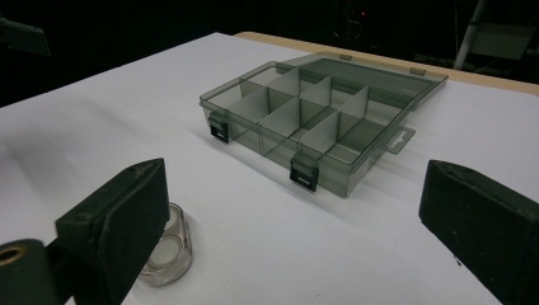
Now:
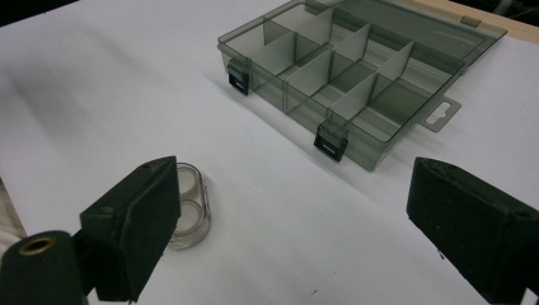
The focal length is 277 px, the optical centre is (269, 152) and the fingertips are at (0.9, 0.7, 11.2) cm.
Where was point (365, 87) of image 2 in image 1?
[330, 123]
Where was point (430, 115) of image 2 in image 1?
[389, 141]
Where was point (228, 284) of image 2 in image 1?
out of view
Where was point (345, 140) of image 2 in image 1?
[315, 169]
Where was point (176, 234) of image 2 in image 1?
[153, 267]
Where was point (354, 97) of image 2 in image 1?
[321, 132]
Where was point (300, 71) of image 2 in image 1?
[272, 115]
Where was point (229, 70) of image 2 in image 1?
[210, 122]
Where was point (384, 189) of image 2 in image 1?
[360, 213]
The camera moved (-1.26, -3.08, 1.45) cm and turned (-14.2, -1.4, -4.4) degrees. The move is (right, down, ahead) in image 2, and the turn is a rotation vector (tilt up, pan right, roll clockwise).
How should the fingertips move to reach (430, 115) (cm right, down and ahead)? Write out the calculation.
In image 1: (389, 141)
Lens distortion: small
Without the rotation = (389, 141) rotated by (14.2, 1.4, 4.4) degrees = (405, 80)
Parallax in y = 80 - 115 = -35 px
Pixels from centre = 80 - 152 = -72 px
Depth = (focal length * move down - pixels from centre * move ahead) / parallax = (277 * (-3.08) - (-72) * 1.45) / (-35) = (-853.16 - (-104.4)) / (-35) = -748.76 / (-35) = 21.4 cm
Right of the camera ~ 12.6 cm
Down from the camera ~ -2.9 cm
From the fingertips = (right, down, depth) - fingertips = (12.6, -2.9, 21.4) - (0.9, 0.7, 11.2) = (11.7, -3.6, 10.2) cm
If I closed now, would that point be between the fingertips? no
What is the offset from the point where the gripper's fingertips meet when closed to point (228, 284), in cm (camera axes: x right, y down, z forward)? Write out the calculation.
In image 1: out of view, so can't triangulate
Depth ~ 17.9 cm
Right of the camera = (x - centre x) * depth / focal length = (228 - 269) * 17.9 / 277 = -2.6 cm
Down from the camera = (y - centre y) * depth / focal length = (284 - 152) * 17.9 / 277 = 8.5 cm
From the fingertips = (right, down, depth) - fingertips = (-2.6, 8.5, 17.9) - (0.9, 0.7, 11.2) = (-3.5, 7.8, 6.7) cm
If I closed now, would that point be between the fingertips? no
